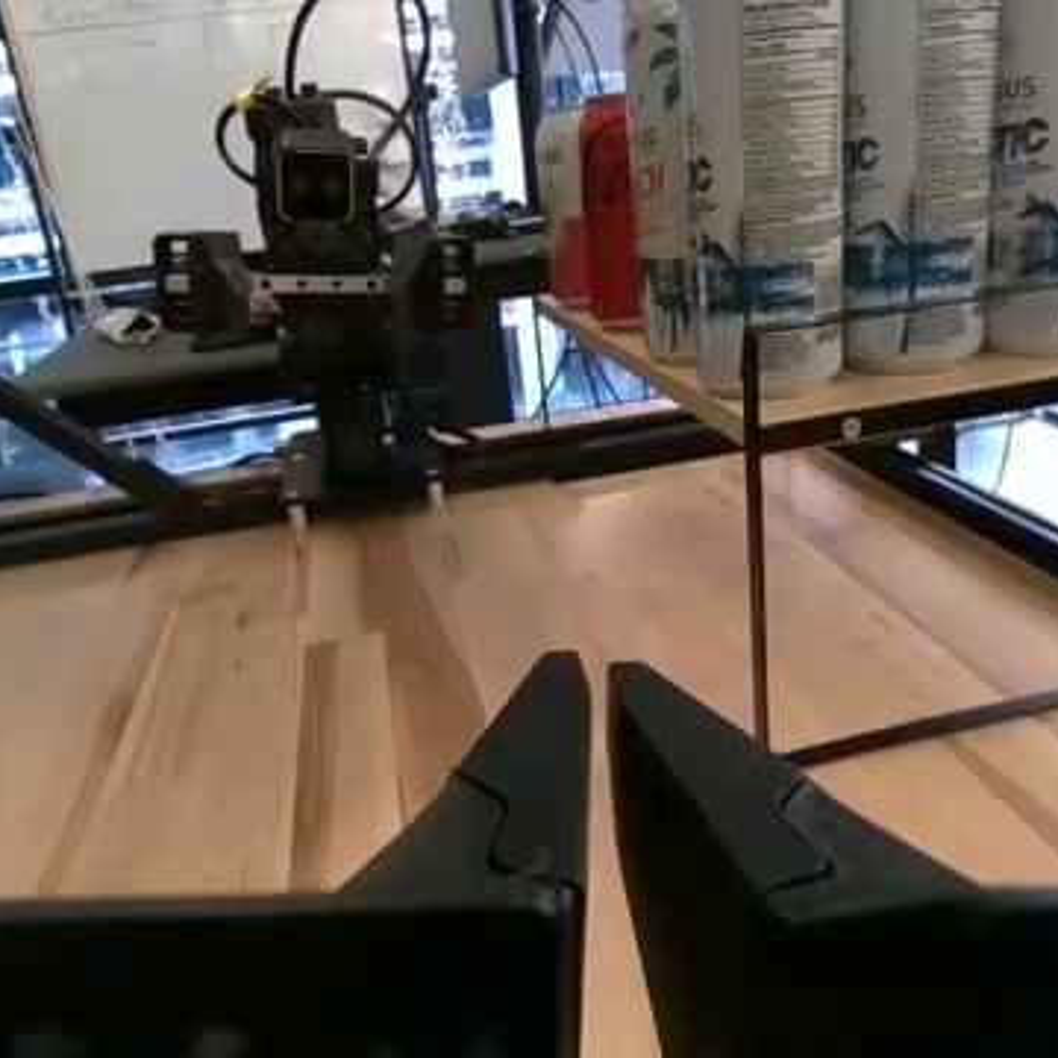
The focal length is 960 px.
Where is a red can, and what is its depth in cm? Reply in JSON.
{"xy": [603, 127], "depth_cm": 49.2}
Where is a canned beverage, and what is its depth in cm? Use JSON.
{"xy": [656, 57], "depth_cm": 39.2}
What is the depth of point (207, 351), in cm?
113.9
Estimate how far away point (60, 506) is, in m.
0.78
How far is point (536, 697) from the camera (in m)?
0.09
